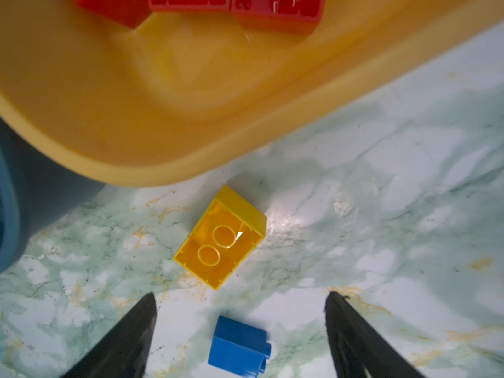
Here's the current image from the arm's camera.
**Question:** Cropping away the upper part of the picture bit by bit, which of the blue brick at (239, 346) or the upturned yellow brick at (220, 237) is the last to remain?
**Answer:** the blue brick

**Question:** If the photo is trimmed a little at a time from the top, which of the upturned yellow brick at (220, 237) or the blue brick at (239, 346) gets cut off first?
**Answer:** the upturned yellow brick

